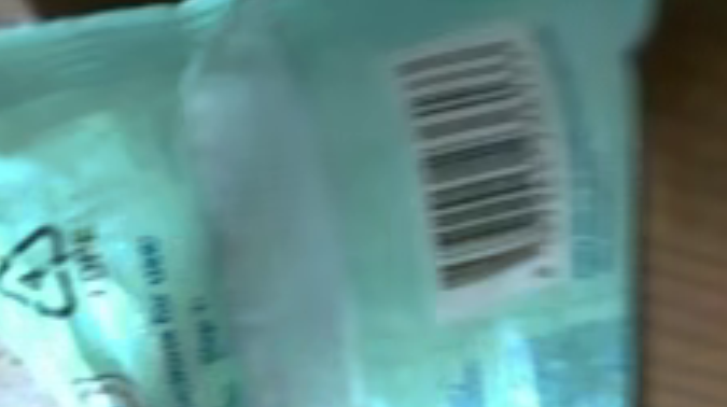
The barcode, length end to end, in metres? 0.025
